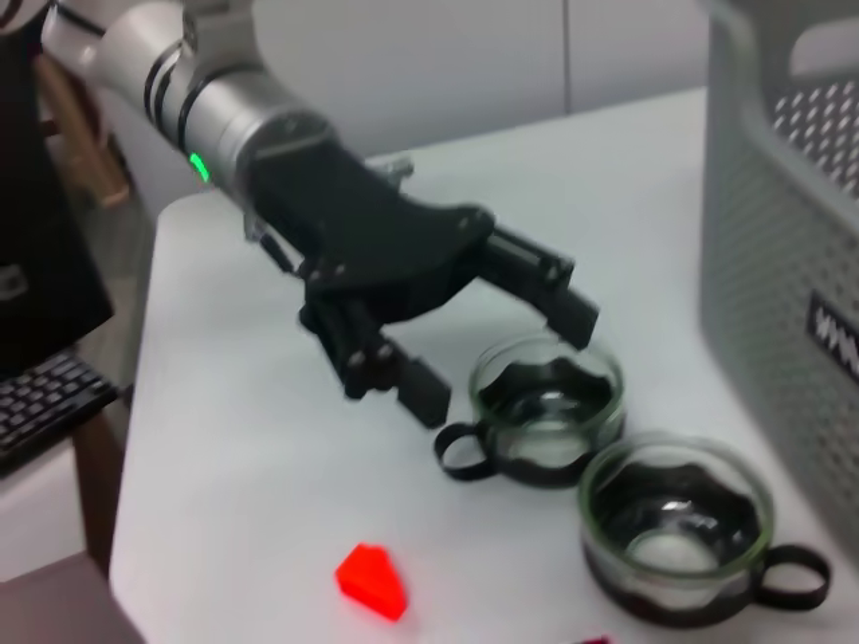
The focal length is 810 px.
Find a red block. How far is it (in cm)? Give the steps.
Pixel: (368, 577)
Endpoints: (345, 560), (405, 594)
Span in pixels = √((405 − 345)² + (594 − 560)²) = 69 px
Real span ≈ 3.0 cm
Depth = focal length × real span ÷ span in pixels = 810 × 3.0 ÷ 69 = 35.2 cm
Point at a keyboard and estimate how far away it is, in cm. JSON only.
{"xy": [61, 392], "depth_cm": 78.2}
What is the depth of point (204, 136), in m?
0.348
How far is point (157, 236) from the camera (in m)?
0.635
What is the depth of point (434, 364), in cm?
47.2
